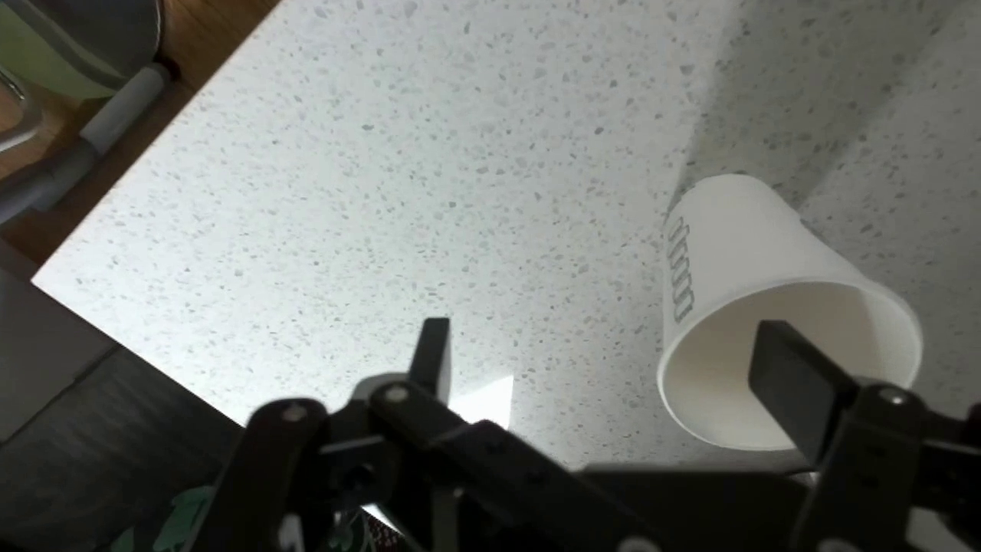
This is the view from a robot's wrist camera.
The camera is 230 mm above the tabletop.
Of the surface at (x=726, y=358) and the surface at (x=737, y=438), the surface at (x=726, y=358) is lower.
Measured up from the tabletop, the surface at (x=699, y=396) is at 86 mm.
